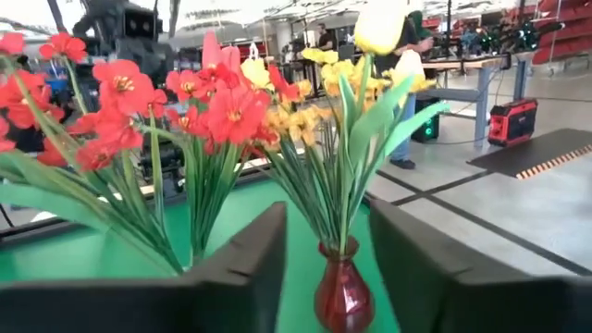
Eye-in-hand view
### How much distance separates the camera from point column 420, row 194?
95.7 inches

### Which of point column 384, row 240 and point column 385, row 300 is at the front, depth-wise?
Point column 384, row 240

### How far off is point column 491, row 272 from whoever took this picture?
2.3 inches

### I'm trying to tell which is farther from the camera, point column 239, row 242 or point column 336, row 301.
Point column 336, row 301

